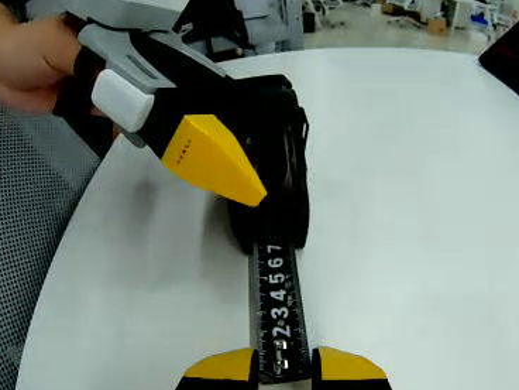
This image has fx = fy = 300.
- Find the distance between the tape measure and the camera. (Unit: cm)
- ~11.3 centimeters
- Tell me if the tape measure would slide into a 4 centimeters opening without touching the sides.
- yes
